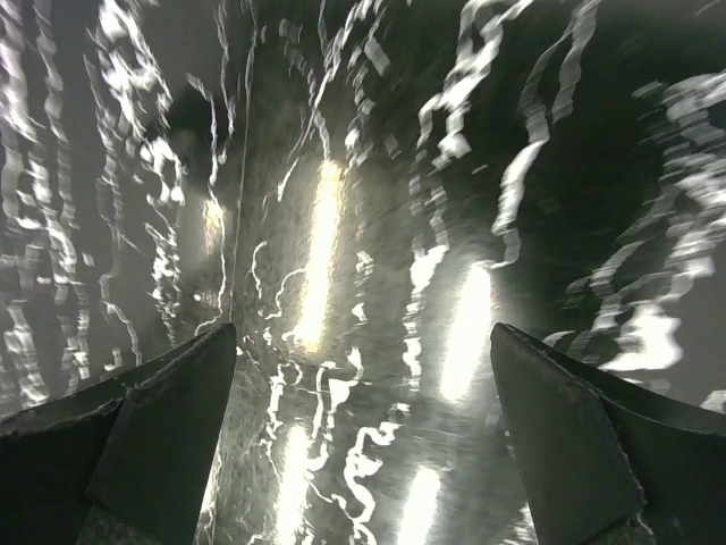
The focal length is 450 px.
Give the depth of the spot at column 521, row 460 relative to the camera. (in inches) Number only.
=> 4.9
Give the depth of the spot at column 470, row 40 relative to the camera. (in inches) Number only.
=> 8.7
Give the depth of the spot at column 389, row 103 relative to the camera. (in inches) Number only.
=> 9.6
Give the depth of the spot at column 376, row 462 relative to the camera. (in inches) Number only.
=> 12.5
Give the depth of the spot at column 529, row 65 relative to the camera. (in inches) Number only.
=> 8.5
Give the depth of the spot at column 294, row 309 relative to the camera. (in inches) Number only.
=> 11.9
